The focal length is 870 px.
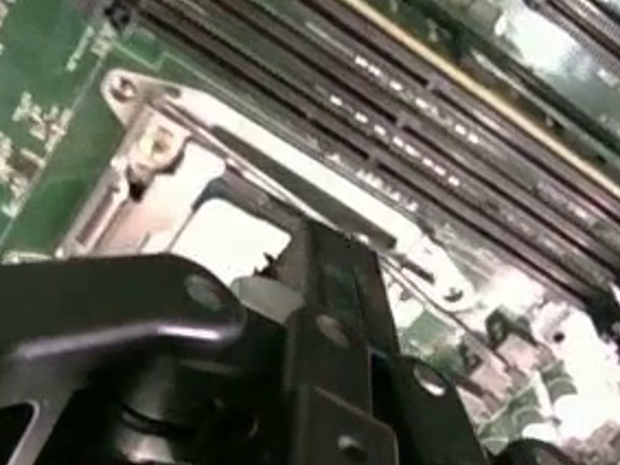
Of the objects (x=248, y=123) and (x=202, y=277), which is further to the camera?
(x=248, y=123)

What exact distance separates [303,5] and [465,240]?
6.9 cm

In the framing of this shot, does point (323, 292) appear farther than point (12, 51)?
No

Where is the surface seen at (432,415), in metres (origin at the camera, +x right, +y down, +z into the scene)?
(0.016, 0.024, 0.113)

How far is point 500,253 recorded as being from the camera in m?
0.210

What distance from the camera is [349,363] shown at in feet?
0.366

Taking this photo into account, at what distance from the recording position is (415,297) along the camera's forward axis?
217 mm

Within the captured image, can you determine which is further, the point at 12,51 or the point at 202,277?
the point at 12,51

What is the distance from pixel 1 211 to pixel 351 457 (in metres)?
0.146

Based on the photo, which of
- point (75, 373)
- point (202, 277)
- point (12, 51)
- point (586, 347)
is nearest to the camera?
point (75, 373)

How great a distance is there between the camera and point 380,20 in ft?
0.502

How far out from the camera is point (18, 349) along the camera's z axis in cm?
8.5

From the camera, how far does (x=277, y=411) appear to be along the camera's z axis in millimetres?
96

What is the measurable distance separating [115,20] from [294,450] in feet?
0.368

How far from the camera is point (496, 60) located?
0.190m

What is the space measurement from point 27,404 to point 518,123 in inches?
5.25

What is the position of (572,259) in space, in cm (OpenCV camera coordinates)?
(6.3, 0.7, 21.4)

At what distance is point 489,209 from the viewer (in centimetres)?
21.0

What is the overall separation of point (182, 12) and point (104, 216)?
50 millimetres

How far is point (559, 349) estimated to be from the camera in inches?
9.07

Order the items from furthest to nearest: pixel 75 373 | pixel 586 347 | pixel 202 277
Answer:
pixel 586 347
pixel 202 277
pixel 75 373

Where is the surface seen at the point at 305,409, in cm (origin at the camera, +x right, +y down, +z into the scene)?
(-0.1, 1.9, 9.3)

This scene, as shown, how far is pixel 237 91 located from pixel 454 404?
99 mm
